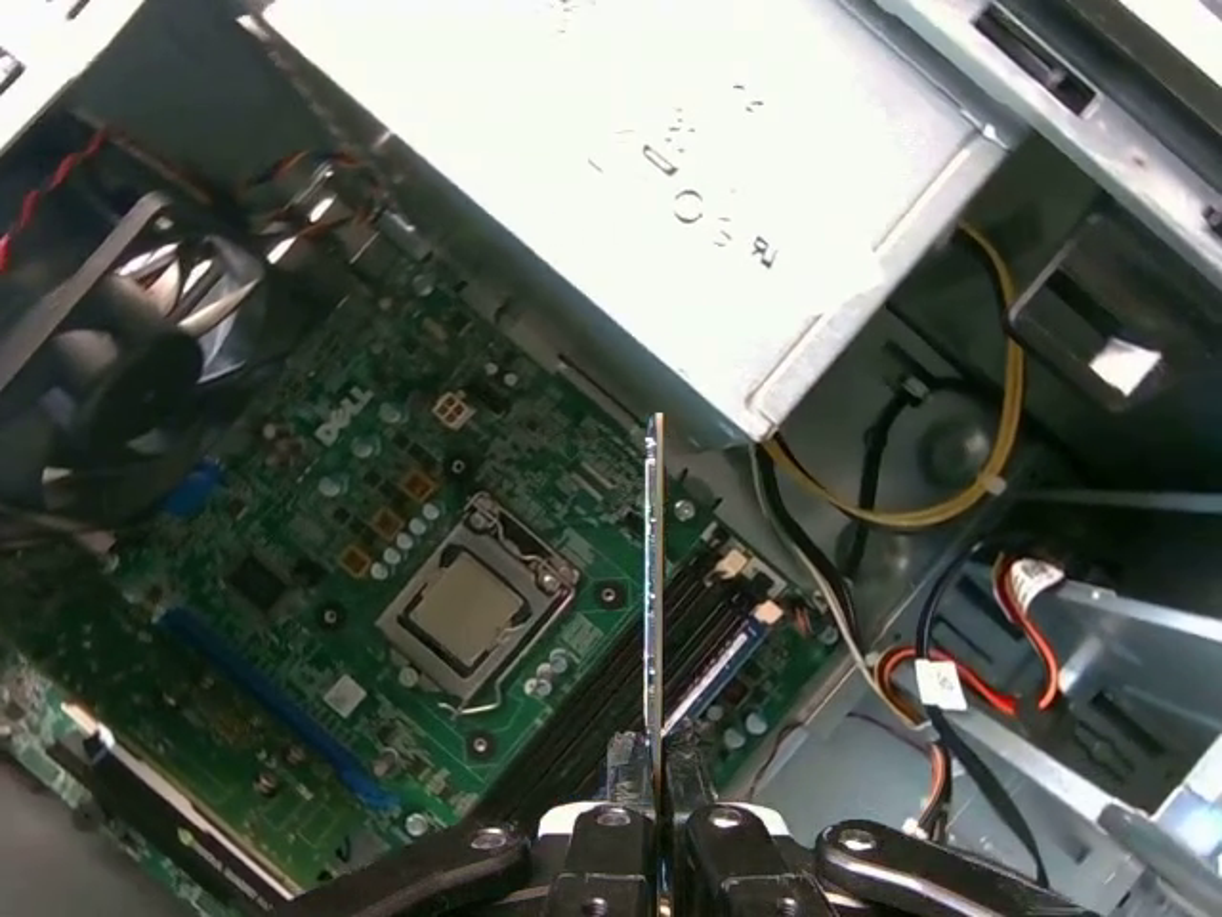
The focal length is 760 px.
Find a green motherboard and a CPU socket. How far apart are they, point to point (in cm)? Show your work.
Green motherboard: at (270, 640), depth ≈ 28.9 cm
CPU socket: at (493, 587), depth ≈ 28.4 cm
Offset in the image plane ≈ 9.0 cm
Depth offset = 28.9 − 28.4 = 0.5 cm
Total distance = √(offset in the image plane² + depth offset²) = √(9.0² + 0.5²) = 9.0 cm
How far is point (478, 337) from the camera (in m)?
0.291
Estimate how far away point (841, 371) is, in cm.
30.3
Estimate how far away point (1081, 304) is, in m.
0.154
